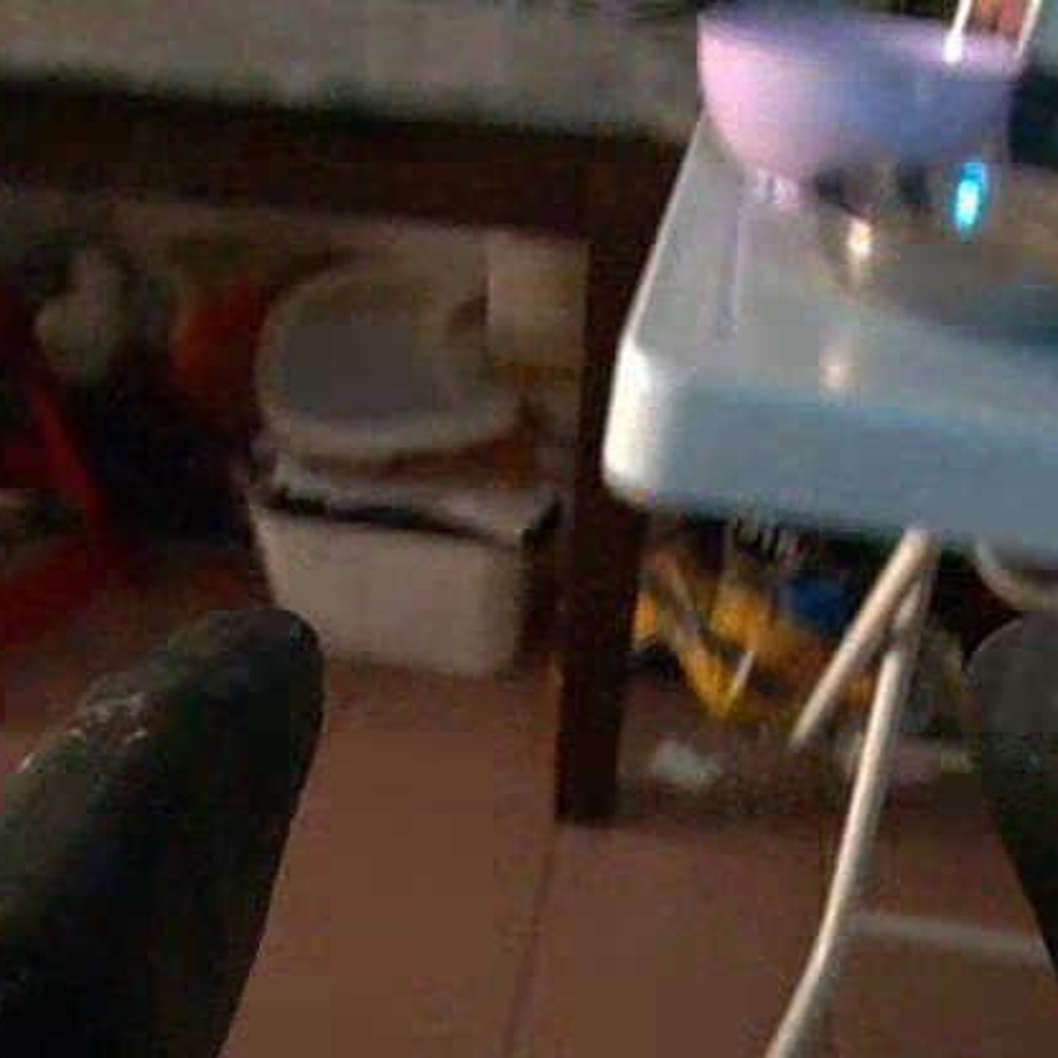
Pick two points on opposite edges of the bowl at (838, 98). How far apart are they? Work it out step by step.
True size ~ 13.0 cm
Edge pixels: (702, 86), (1006, 114)
Apparent size = sqrt((1006 - 702)**2 + (114 - 86)**2) = 305 px
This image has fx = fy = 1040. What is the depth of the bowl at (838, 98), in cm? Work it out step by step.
Depth = focal length * true size / apparent size = 1040 * 13.0 / 305 = 44.3 cm
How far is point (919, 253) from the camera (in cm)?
33.3
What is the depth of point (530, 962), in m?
0.972
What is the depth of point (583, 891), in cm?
103.6
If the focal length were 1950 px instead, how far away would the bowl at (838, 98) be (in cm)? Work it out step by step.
Depth = focal length * true size / apparent size = 1950 * 13.0 / 305 = 83.1 cm
